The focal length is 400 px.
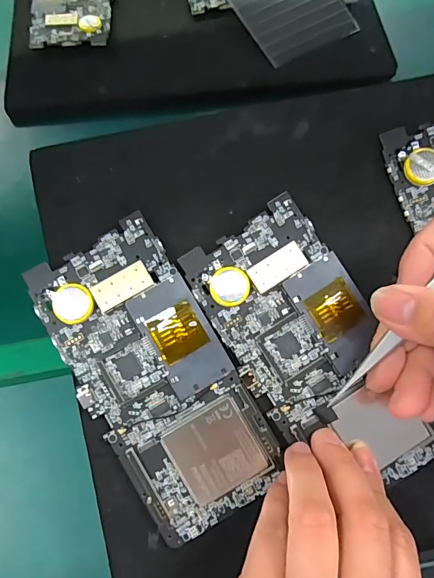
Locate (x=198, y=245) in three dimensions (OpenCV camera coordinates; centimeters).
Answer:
(-1.0, -2.3, 21.6)

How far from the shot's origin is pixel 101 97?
354mm

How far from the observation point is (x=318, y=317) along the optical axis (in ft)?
0.688

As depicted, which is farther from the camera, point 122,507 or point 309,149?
point 309,149

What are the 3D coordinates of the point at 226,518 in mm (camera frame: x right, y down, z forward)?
(5, 115, 196)

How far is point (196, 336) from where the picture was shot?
20.3cm

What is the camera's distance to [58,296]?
0.658 feet

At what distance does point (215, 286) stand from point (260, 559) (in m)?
0.123

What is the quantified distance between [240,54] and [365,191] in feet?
0.695

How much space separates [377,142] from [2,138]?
29.7 centimetres

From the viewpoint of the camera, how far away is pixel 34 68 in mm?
356

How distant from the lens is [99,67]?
1.181ft

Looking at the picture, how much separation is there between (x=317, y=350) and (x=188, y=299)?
2.84 inches

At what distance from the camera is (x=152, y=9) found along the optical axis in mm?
389

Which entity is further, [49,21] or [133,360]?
[49,21]

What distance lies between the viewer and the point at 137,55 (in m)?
0.370

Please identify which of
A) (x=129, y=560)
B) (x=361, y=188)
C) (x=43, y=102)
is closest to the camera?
(x=129, y=560)

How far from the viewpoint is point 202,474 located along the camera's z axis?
194 mm

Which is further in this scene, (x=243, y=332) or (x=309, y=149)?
(x=309, y=149)

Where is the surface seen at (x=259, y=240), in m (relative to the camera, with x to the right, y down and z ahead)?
(0.022, -0.025, 0.215)

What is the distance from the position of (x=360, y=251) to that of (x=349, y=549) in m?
0.145

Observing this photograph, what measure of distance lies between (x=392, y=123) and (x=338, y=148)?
0.033m

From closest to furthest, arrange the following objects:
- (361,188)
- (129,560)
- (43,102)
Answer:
(129,560) → (361,188) → (43,102)
